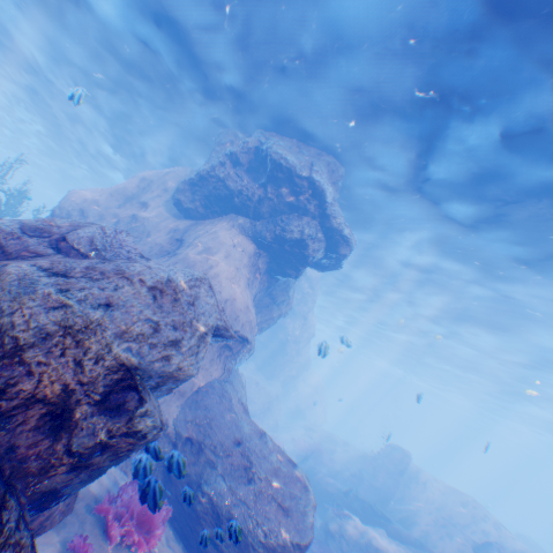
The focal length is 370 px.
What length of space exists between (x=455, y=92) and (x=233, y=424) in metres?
10.1

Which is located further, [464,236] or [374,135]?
[464,236]

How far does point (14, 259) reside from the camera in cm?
472

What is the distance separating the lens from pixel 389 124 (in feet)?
38.2

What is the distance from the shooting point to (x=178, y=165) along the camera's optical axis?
22.2 m

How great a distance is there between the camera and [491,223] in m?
14.4

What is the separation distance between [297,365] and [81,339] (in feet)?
103

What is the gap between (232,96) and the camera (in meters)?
13.5

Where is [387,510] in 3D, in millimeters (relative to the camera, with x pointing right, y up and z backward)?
(5241, -11289, -19660)

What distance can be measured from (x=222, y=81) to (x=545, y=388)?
33.6m

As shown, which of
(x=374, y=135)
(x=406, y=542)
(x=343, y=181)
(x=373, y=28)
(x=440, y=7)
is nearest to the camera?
(x=440, y=7)

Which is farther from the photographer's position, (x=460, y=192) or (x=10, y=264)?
(x=460, y=192)

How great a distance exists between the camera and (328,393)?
6520 centimetres

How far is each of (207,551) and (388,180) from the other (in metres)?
12.8

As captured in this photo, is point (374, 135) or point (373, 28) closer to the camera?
point (373, 28)

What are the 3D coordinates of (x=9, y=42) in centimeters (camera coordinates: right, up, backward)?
(-1365, 1199, -1673)

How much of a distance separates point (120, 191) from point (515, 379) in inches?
1344

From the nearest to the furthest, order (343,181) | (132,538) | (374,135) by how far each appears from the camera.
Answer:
(132,538)
(374,135)
(343,181)

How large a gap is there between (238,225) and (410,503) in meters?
19.1

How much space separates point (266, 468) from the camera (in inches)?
338

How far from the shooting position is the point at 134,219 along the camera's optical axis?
14.0 metres

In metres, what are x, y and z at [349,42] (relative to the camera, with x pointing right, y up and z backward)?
(1.88, 6.17, -9.42)

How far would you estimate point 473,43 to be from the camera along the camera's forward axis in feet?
27.1
